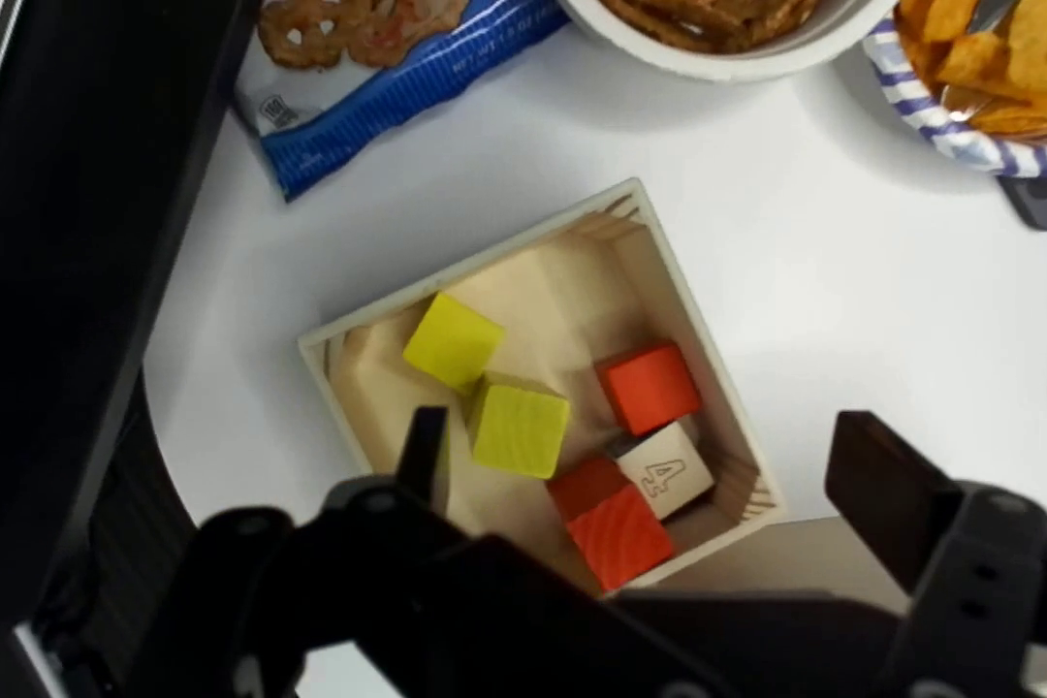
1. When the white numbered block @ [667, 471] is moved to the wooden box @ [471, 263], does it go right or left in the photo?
left
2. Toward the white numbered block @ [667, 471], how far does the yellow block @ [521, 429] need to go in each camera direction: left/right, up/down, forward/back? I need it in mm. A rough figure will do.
right: 58; down: 20; forward: 33
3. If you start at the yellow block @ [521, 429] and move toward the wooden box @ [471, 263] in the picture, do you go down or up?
up
